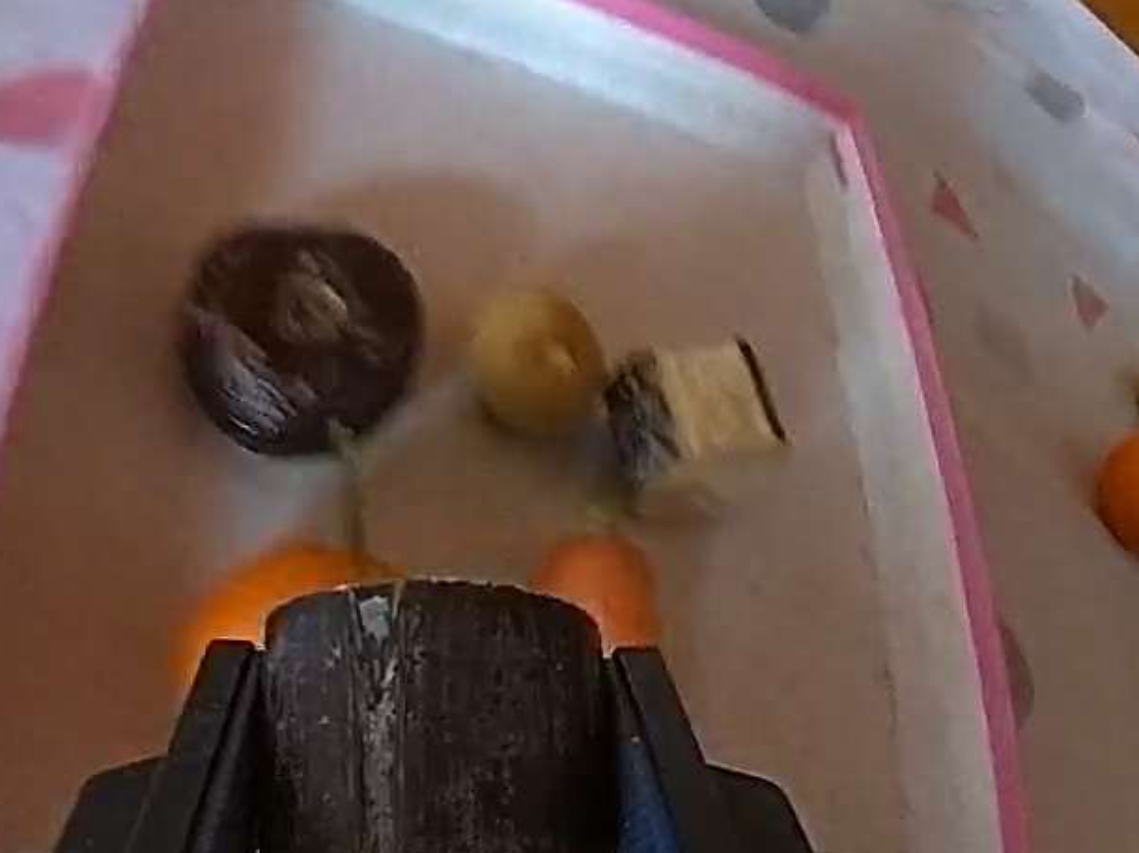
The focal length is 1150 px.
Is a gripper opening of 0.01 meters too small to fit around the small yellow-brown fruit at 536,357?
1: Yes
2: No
1

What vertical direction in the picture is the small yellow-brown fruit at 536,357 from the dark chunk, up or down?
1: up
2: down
1

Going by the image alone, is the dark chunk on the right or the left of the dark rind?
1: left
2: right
1

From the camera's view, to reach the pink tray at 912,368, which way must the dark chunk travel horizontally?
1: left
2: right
2

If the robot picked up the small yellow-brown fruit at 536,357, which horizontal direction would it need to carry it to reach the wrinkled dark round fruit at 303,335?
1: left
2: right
1

